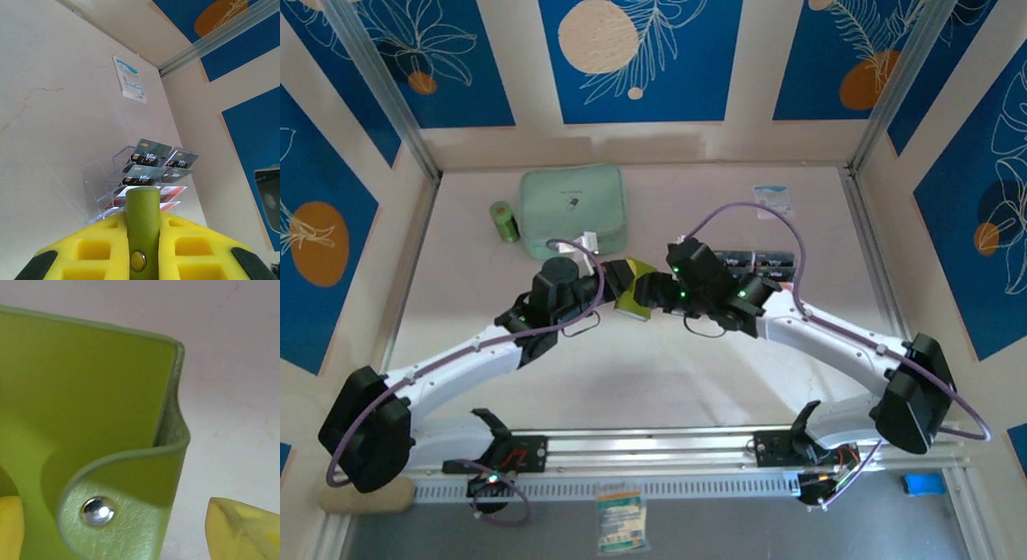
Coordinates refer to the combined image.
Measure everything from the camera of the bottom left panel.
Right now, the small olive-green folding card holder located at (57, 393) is 0.041 meters from the gripper tips.
